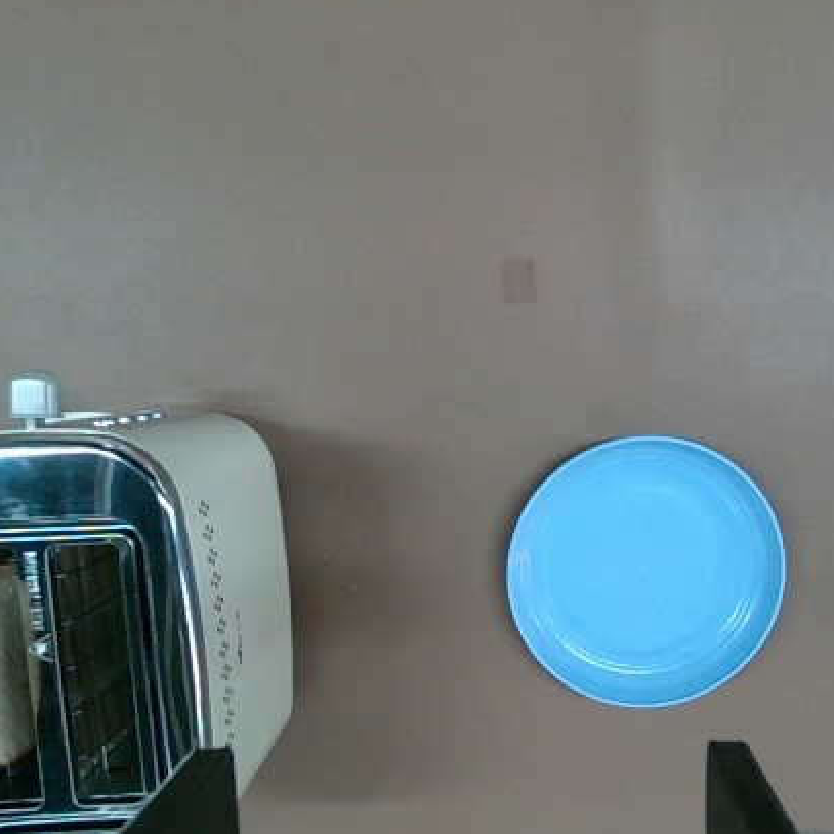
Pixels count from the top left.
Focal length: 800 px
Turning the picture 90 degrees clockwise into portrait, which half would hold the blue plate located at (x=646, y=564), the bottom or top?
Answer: bottom
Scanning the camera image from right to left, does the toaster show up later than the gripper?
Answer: yes
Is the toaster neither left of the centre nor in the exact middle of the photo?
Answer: no
